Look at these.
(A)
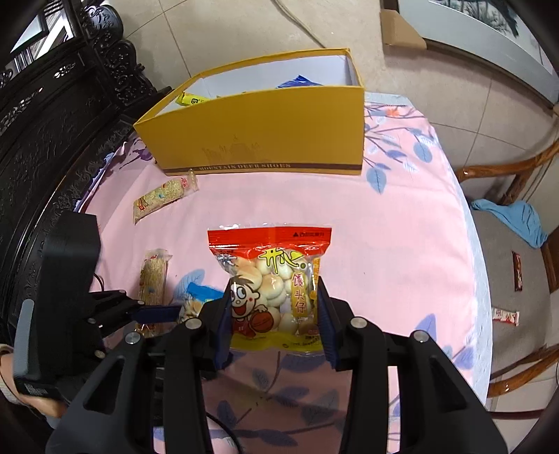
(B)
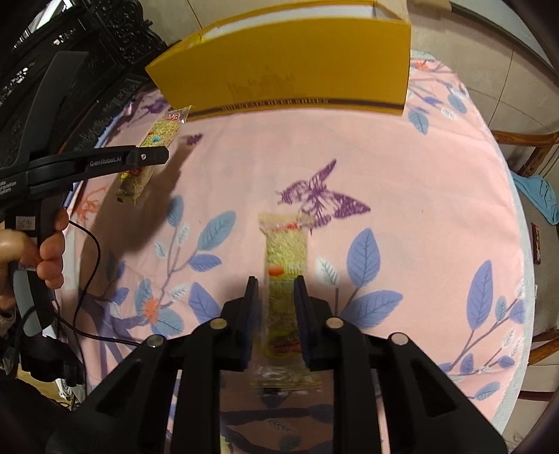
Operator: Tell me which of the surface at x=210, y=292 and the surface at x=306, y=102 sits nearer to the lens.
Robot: the surface at x=210, y=292
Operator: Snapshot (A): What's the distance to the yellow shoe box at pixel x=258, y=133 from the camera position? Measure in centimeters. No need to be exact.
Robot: about 23 cm
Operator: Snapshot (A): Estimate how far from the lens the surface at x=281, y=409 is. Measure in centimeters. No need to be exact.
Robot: about 13 cm
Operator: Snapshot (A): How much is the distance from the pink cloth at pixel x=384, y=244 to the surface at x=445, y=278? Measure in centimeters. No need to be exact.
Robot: about 8 cm
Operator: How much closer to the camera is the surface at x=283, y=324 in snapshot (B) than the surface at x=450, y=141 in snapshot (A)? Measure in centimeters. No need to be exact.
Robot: 30 cm
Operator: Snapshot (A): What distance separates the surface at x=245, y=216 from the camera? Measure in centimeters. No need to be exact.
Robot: about 25 cm
